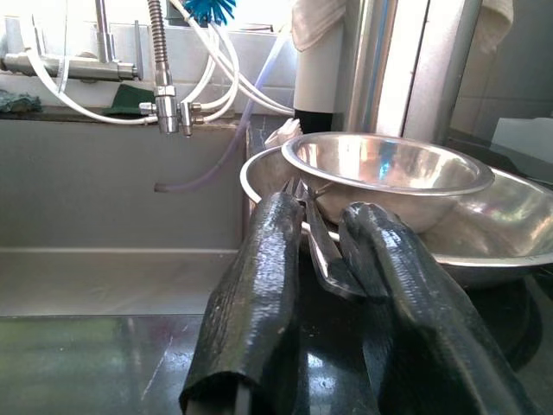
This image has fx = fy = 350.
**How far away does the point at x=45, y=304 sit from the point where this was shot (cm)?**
47.2 centimeters.

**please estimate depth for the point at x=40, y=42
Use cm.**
47.4 centimeters.

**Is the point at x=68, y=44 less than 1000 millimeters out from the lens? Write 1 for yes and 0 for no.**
1

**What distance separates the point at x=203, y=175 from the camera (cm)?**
54.2 centimeters.

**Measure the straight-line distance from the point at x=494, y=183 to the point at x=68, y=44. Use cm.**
58.4 centimeters.

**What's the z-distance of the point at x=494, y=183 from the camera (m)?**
0.224 meters.

